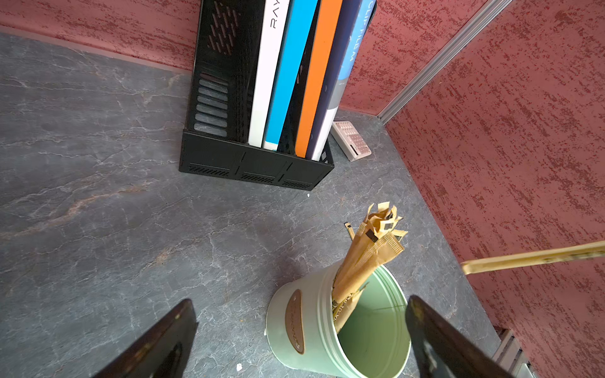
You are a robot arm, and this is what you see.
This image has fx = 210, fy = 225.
Input: What planar move lines the claw up with the mint-green cup @ <368, 351>, no forward motion? Use mm.
Output: Right by 76 millimetres / down by 171 millimetres.
Input: Guess how far the mint-green cup @ <368, 351> is from the lens. Use mm.
Output: About 236 millimetres.
